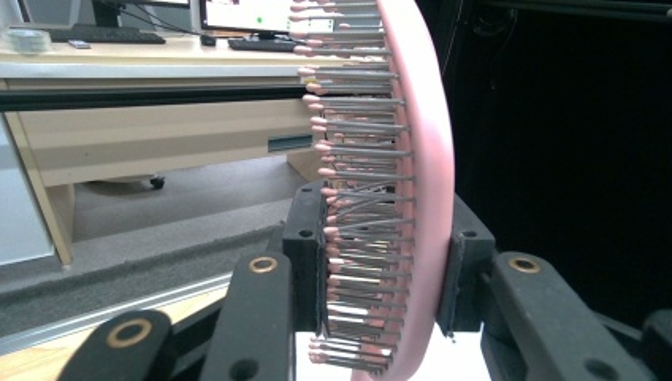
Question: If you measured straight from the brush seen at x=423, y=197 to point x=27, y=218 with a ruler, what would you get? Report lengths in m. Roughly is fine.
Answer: 1.47 m

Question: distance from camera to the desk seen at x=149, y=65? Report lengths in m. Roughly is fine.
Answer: 1.07 m

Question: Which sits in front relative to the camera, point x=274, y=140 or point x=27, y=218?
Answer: point x=27, y=218

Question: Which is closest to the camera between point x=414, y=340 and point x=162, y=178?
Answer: point x=414, y=340

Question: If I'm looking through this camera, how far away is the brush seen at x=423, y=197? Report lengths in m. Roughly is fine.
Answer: 0.07 m

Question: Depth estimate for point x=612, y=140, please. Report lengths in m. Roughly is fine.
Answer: 1.03 m

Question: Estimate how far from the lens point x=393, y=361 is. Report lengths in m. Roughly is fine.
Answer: 0.09 m

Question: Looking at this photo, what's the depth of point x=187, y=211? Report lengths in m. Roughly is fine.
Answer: 1.65 m

